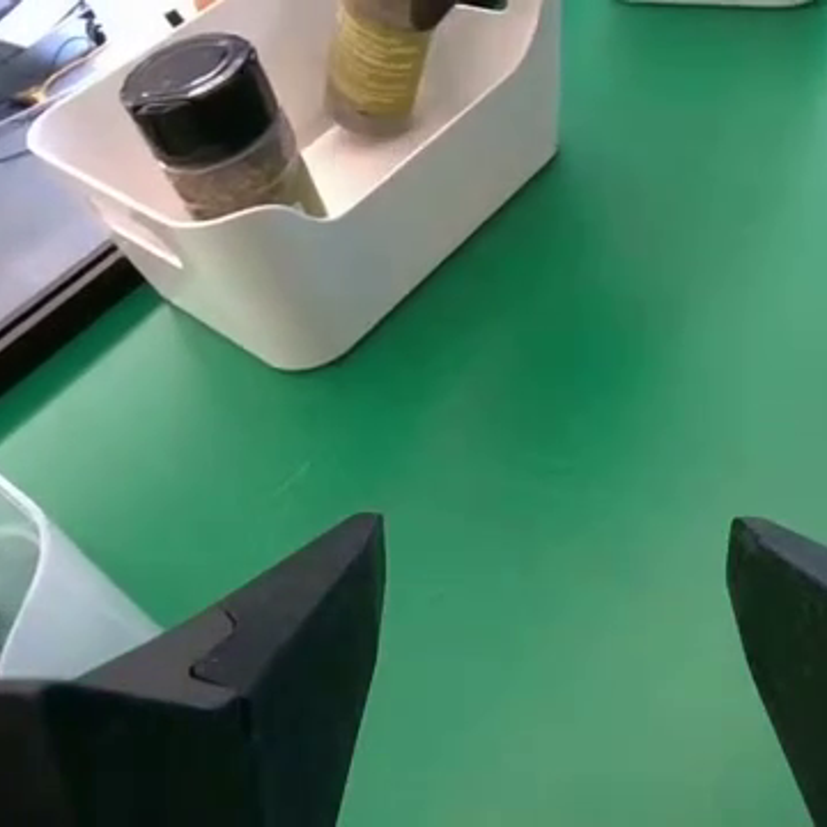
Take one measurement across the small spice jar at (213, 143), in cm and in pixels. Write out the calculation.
Real size ≈ 4.2 cm
Opposite edges: (165, 167), (281, 112)
Apparent size = √((281 - 165)² + (167 - 112)²) = 128 px
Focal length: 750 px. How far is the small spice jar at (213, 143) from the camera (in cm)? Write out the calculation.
Depth = focal length × real size / apparent size = 750 × 4.2 / 128 = 24.6 cm
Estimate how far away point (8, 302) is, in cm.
186.7
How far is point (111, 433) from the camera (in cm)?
30.0
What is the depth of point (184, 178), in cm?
24.2
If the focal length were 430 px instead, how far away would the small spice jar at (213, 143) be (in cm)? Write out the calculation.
Depth = focal length × real size / apparent size = 430 × 4.2 / 128 = 14.1 cm
